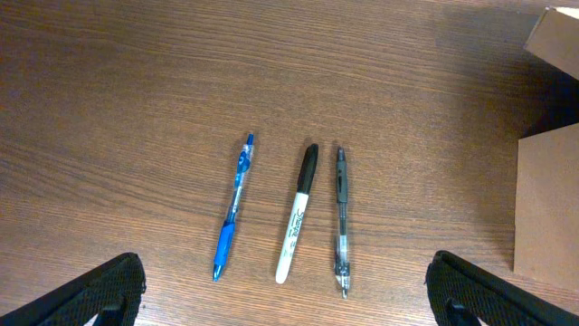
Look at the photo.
Estimate depth: pixel 498,235. Answer in a sentence.
=> Its depth is about 28.6 centimeters.
How far apart are pixel 474,292 and pixel 163,303 in real space, point to point? Answer in a sentence.
=> I get 28.2 centimeters.
depth from camera for pixel 280,130
Answer in a sentence.
=> That's 30.2 centimeters.
i need the depth for pixel 470,279
Answer in a sentence.
=> It's roughly 7.4 centimeters from the lens.
